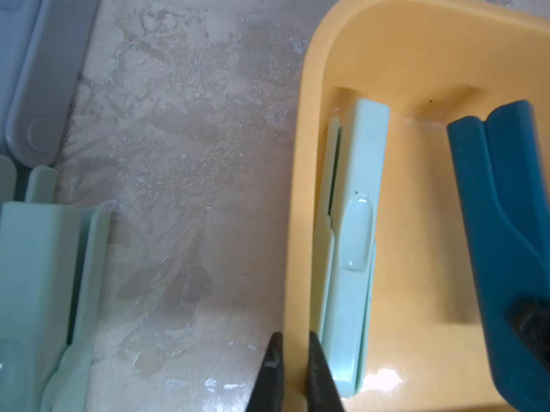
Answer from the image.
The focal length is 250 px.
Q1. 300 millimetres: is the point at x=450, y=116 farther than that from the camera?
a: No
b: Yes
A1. a: No

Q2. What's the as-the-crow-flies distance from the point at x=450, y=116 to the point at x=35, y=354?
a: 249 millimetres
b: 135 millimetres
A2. a: 249 millimetres

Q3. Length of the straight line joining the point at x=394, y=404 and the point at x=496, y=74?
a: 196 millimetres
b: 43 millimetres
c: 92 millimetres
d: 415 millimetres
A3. a: 196 millimetres

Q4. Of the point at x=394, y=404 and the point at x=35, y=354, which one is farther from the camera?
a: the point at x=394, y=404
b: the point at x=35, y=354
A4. a: the point at x=394, y=404

